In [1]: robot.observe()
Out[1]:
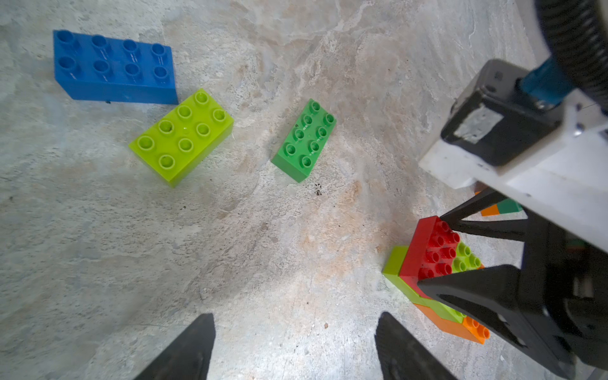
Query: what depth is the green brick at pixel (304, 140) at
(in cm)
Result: I'd say 17.7 centimeters.
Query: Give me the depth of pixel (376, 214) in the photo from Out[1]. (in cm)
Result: The depth is 21.4 centimeters.
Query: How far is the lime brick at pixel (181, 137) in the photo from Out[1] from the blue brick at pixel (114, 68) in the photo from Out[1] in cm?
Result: The distance is about 5.5 centimeters.
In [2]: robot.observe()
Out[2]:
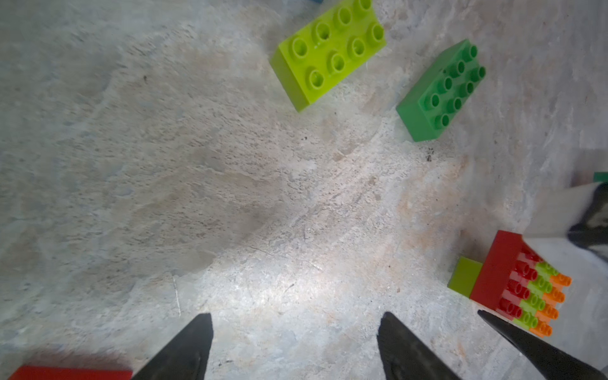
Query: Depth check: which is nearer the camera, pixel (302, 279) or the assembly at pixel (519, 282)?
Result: pixel (302, 279)
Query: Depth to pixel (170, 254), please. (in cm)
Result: 11.6 centimeters or so.
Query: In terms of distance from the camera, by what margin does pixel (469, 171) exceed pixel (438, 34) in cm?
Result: Estimated 2.9 centimeters.
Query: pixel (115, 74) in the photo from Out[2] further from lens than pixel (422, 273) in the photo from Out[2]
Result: no
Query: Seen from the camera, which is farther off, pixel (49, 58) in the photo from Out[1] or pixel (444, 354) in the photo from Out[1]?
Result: Farther: pixel (444, 354) in the photo from Out[1]
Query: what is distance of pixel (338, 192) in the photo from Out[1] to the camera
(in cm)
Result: Roughly 20.2 centimeters.
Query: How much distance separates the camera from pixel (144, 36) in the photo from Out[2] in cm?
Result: Somewhere near 10.1 centimeters.
